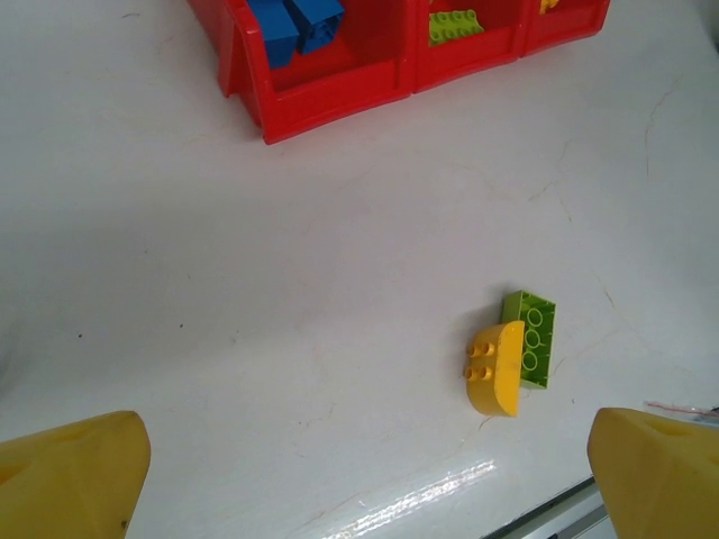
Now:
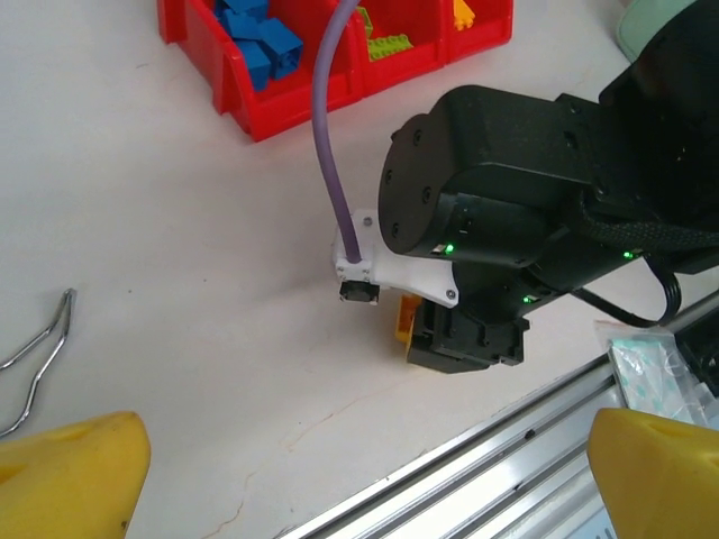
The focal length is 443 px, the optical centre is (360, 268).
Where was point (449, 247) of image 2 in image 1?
moved
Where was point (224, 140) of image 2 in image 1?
[227, 132]
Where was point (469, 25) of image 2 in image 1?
[552, 5]
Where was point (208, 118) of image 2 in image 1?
[209, 102]
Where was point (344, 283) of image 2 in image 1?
moved
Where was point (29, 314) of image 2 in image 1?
out of view
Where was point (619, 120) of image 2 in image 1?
moved
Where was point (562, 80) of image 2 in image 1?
[650, 89]
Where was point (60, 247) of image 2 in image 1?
out of view
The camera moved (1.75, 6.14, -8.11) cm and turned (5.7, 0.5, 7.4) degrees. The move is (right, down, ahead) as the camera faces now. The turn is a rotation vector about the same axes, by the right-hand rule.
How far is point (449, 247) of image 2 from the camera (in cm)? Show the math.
Same point in image 1: it moved, so can't triangulate
Depth by eye ≈ 16.8 cm
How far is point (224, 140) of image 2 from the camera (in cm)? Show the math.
Same point in image 1: (227, 132)
Lens distortion: small
With the camera's turn undone = (227, 132) rotated by (-5.7, -0.5, -7.4) degrees = (213, 196)
Shift in y = 196 − 140 = 56 px
Pixels from centre = 196 − 268 = -72 px
Depth = (focal length × move down − pixels from centre × move ahead) / shift = (443 × 6.14 − (-72) × (-8.11)) / 56 = (2720.02 − 583.92) / 56 = 2136.1 / 56 = 38.1 cm
